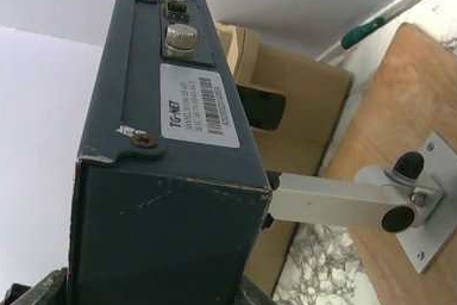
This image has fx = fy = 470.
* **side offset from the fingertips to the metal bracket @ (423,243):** right 24.1 cm
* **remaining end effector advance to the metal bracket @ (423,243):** 17.7 cm
